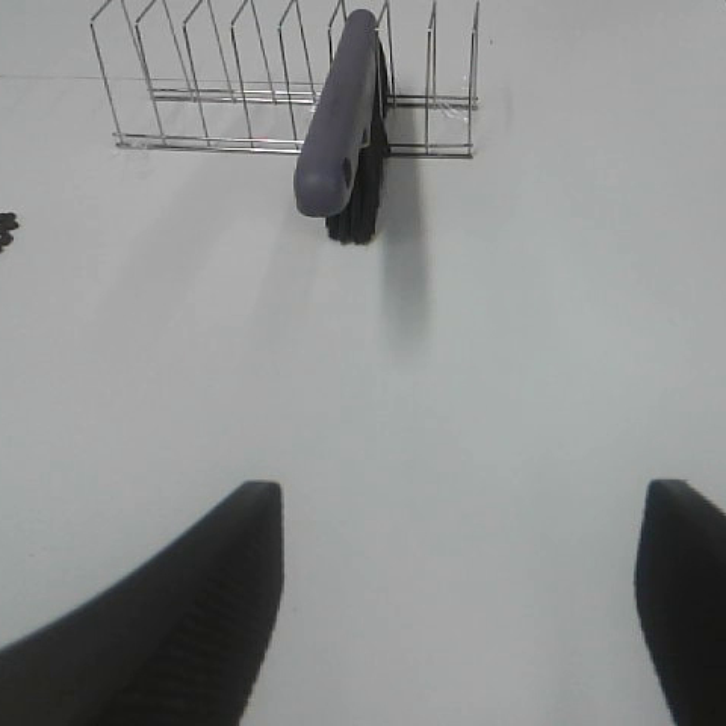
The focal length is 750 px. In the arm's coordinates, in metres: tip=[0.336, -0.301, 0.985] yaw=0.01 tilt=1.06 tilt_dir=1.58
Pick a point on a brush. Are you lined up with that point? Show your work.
Brush: at (338, 177)
Going straight down, the gripper lands: below the image
Offset right in the image: about -0.057 m
Offset up in the image: about 0.258 m
Image right, in the arm's axes = (cos(yaw), sin(yaw)) = (cos(0.01), sin(0.01)) = (1.000, 0.010)
Image up, in the arm's axes = (-sin(yaw), cos(yaw)) = (-0.010, 1.000)
Move = offset right * image right + offset up * image up = -0.057 * (1.000, 0.010) + 0.258 * (-0.010, 1.000) = (-0.060, 0.257) m
New position = tip + move = (0.336, -0.301) + (-0.060, 0.257) = (0.276, -0.044) m
Distance to move = sqrt((-0.060)^2 + 0.257^2) = 0.264 m
Lined up (within 0.02 m)? 0.264 >= 0.02, so no
